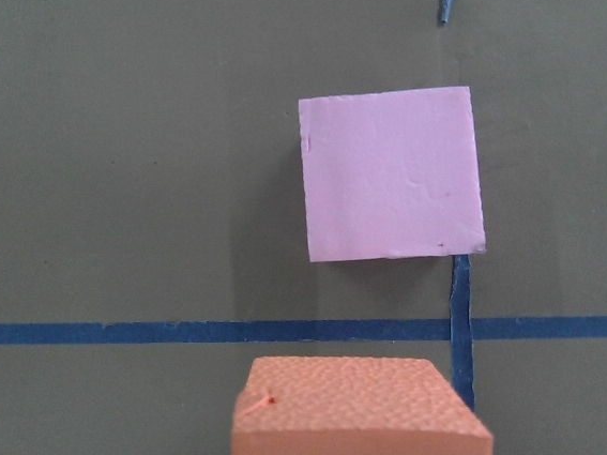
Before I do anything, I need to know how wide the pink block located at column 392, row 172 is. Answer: 62 mm
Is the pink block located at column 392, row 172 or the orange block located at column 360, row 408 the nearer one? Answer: the orange block
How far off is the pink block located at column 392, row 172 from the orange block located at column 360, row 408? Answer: 93 mm
